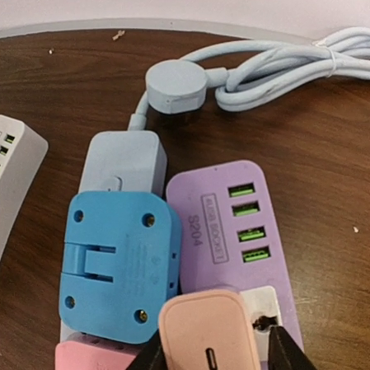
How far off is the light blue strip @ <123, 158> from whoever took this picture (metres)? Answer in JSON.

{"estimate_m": 0.149}

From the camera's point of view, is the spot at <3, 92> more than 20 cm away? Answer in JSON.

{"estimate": true}

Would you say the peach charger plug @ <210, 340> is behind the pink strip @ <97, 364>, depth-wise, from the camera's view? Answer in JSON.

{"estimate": false}

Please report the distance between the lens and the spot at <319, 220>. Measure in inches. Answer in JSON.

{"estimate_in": 5.7}

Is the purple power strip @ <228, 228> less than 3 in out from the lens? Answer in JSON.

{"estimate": false}

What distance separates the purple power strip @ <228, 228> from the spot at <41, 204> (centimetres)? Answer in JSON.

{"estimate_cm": 13.7}

